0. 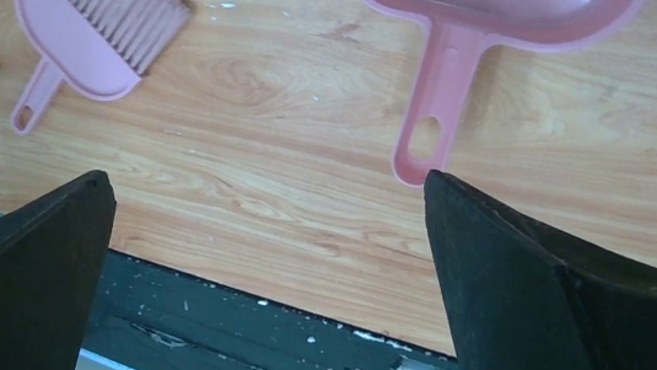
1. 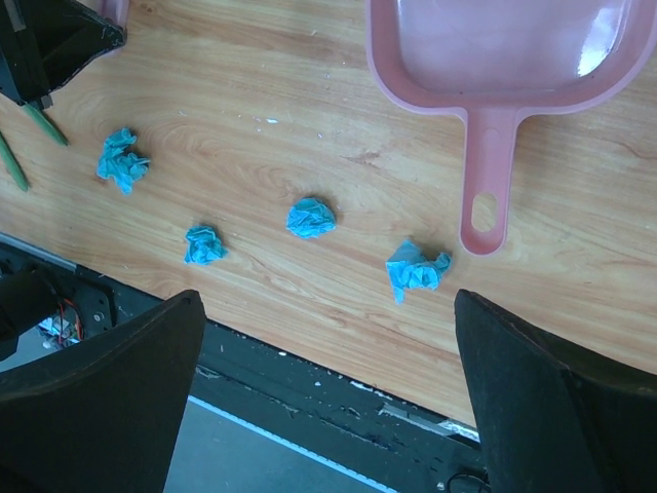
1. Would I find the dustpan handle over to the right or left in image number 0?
right
